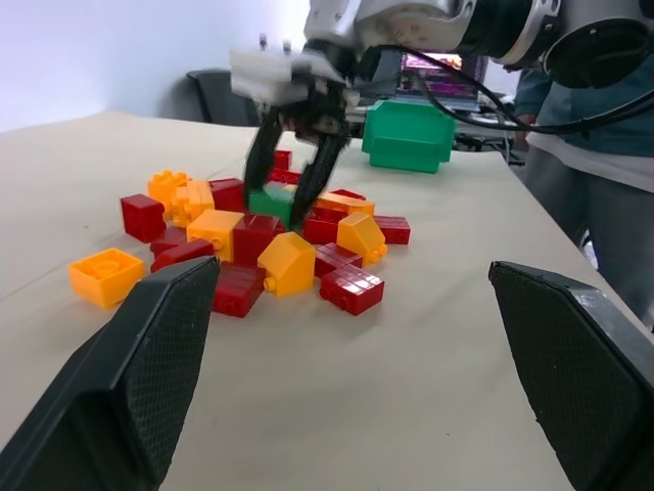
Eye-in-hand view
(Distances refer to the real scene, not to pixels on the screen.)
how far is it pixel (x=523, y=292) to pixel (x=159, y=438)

0.076 meters.

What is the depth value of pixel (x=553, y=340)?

0.075 meters.

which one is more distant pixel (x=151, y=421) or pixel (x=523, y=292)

Pixel (x=523, y=292).

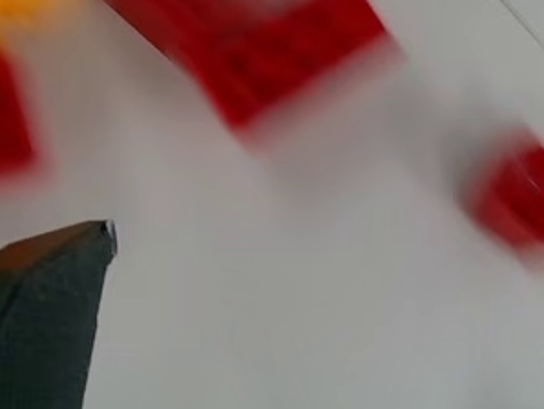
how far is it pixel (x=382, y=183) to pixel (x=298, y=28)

0.055 meters.

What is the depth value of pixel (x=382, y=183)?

0.228 meters.

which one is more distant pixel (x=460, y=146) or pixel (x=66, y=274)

Pixel (x=460, y=146).

